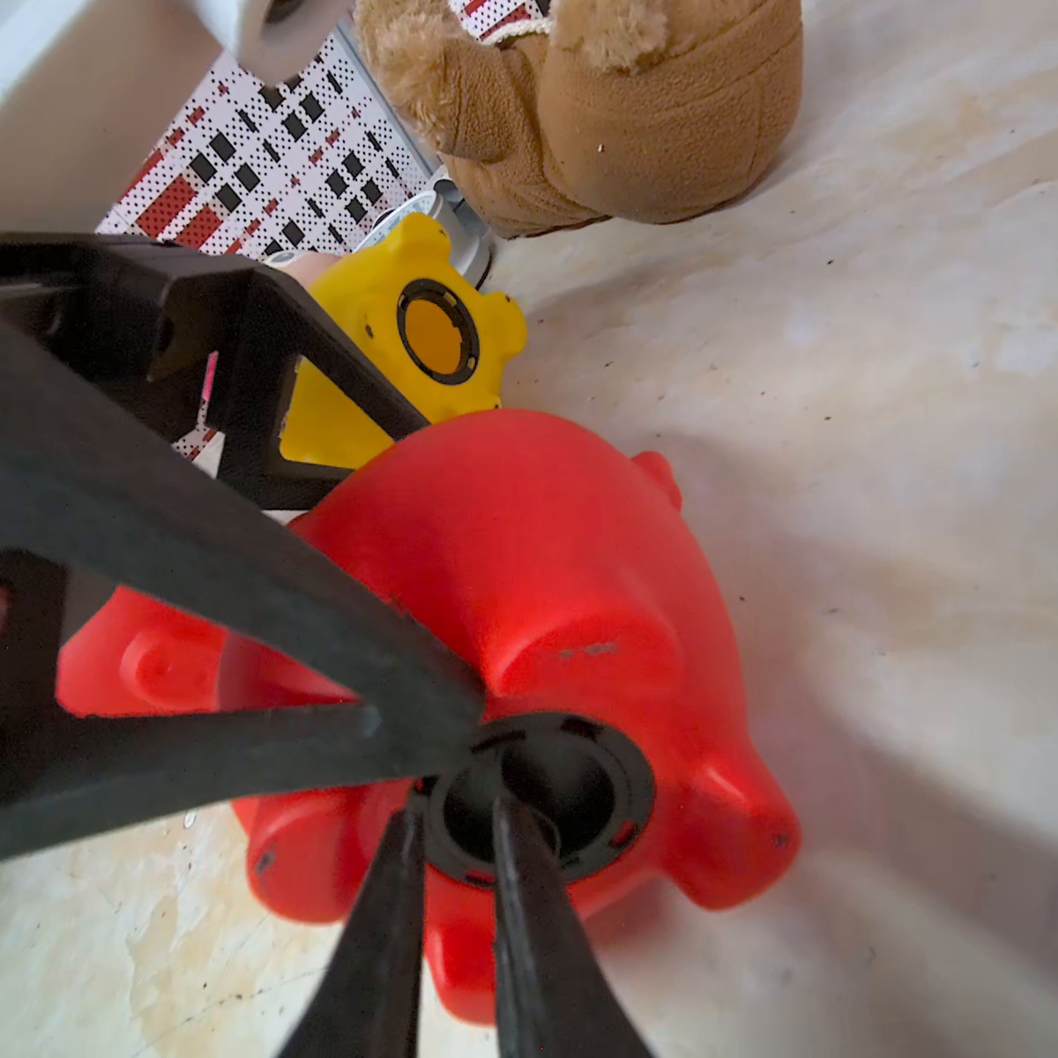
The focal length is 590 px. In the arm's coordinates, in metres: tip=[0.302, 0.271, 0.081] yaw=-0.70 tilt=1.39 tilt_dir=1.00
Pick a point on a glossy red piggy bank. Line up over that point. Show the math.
Glossy red piggy bank: pixel (518, 534)
Going straight down, the gripper lands at: (453, 857)
Error right in the picture ≈ 0.030 m
Error up in the picture ≈ 0.032 m
Picture right, in the arm's axes = (cos(yaw), sin(yaw)) = (cos(-0.70), sin(-0.70)) = (0.765, -0.644)
Picture up, in the arm's axes = (-sin(yaw), cos(yaw)) = (0.644, 0.765)
Move = error right × picture right + error up × picture up = 0.030 × (0.765, -0.644) + 0.032 × (0.644, 0.765) = (0.044, 0.005) m
New position = tip + move = (0.302, 0.271) + (0.044, 0.005) = (0.346, 0.276) m
Length of the move = √(0.044² + 0.005²) = 0.044 m
Lined up before moving (within 0.02 m)? 0.044 ≥ 0.02, so no
